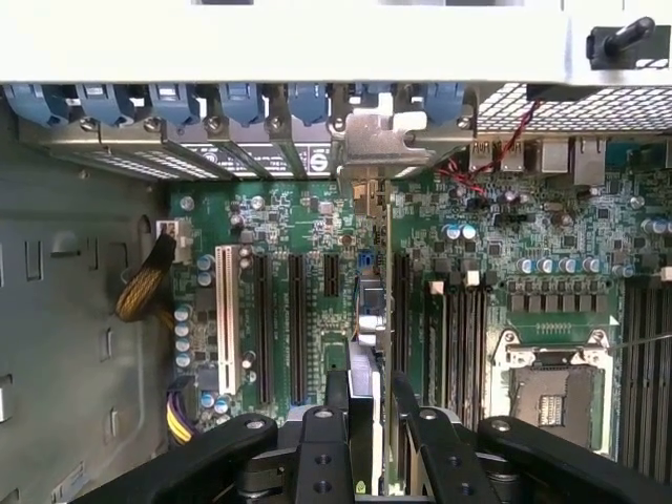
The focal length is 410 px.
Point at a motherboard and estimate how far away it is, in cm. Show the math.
Position in the image: (511, 272)
Edge pixels: (175, 299), (627, 299)
Apparent span = 627 - 175 = 452 px
Real span ≈ 27.5 cm
Depth = focal length × real span / apparent span = 410 × 27.5 / 452 = 24.9 cm
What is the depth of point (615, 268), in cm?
24.9
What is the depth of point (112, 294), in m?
0.193
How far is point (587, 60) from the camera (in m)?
0.095
